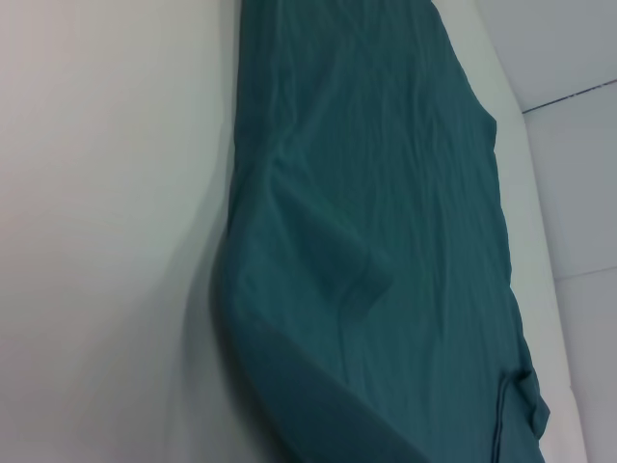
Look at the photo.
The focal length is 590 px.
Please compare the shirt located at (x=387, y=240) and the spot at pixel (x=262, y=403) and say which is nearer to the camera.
From the camera's viewpoint, the closer of the shirt located at (x=387, y=240) and the spot at pixel (x=262, y=403) is the spot at pixel (x=262, y=403).

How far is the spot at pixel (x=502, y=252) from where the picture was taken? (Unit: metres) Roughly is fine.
Measured from the camera, the spot at pixel (x=502, y=252) is 0.66 m away.

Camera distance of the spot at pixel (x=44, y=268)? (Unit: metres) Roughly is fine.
Looking through the camera, the spot at pixel (x=44, y=268) is about 0.16 m away.

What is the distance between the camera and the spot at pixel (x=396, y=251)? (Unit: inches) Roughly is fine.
The spot at pixel (x=396, y=251) lies at roughly 15 in from the camera.

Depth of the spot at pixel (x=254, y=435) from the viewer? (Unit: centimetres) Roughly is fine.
The depth of the spot at pixel (x=254, y=435) is 22 cm.

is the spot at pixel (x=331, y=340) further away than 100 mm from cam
yes

